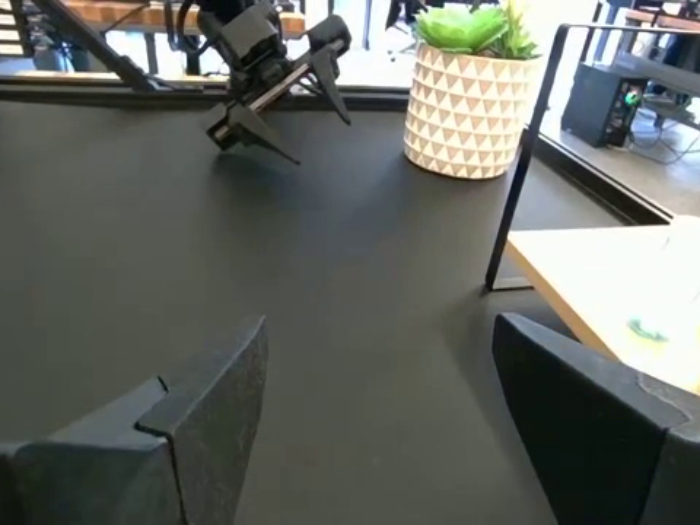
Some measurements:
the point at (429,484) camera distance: 21.7 centimetres
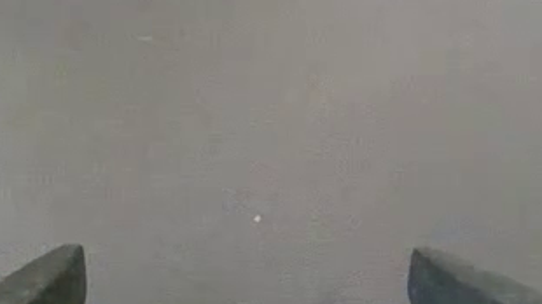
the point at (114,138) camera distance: 16.8 centimetres
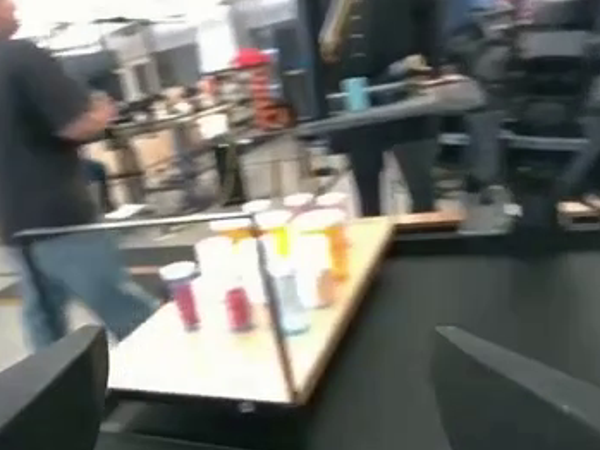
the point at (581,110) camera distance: 51.6 centimetres
